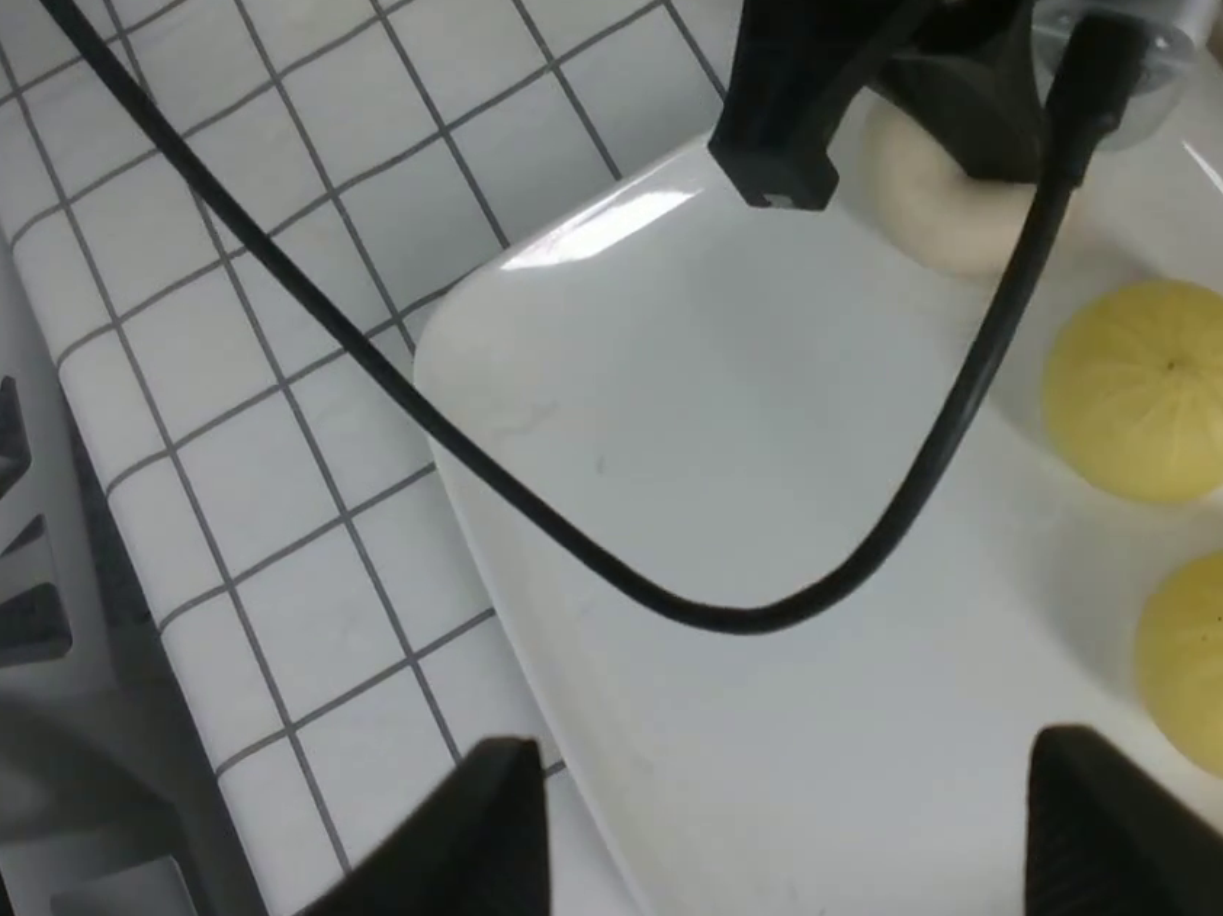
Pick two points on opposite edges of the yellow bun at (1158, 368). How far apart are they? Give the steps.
Actual size ~ 5.5 cm
Endpoints: (1158, 280), (1158, 501)
Size in pixels = 501 - 280 = 221 px
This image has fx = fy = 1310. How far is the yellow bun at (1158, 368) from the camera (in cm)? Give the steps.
Depth = focal length * actual size / size in pixels = 1310 * 5.5 / 221 = 32.6 cm
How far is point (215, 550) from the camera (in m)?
0.413
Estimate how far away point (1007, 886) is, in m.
0.335
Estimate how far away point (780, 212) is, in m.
0.390
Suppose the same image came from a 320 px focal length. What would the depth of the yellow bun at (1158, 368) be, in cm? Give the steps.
Depth = focal length * actual size / size in pixels = 320 * 5.5 / 221 = 8.0 cm
